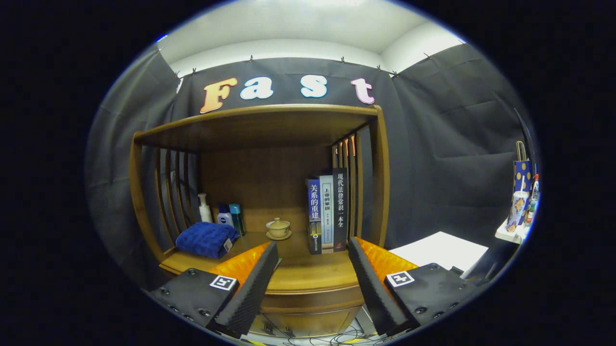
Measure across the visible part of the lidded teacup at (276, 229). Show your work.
True span ≈ 8.1 cm
Endpoints: (266, 229), (290, 229)
Span in pixels = 290 − 266 = 24 px
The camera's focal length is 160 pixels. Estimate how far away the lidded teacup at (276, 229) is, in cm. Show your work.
Depth = focal length × true span ÷ span in pixels = 160 × 8.1 ÷ 24 = 54.0 cm
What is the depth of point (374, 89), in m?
0.778
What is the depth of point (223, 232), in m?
0.428
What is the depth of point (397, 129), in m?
0.794
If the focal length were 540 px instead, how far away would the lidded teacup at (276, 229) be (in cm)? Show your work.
Depth = focal length × true span ÷ span in pixels = 540 × 8.1 ÷ 24 = 182.2 cm
